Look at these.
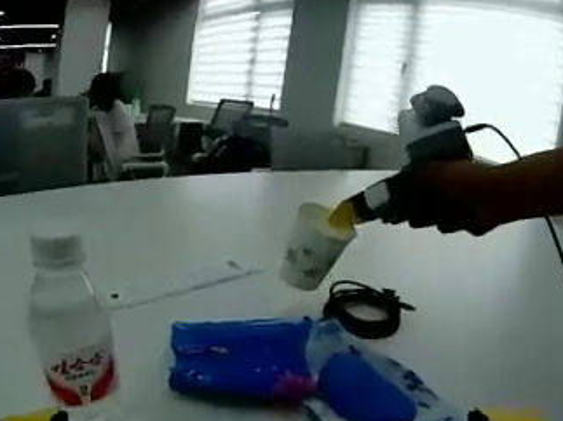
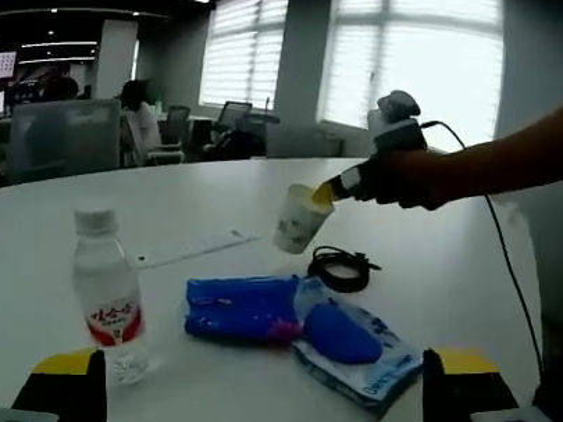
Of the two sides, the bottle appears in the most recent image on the left.
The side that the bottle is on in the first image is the left.
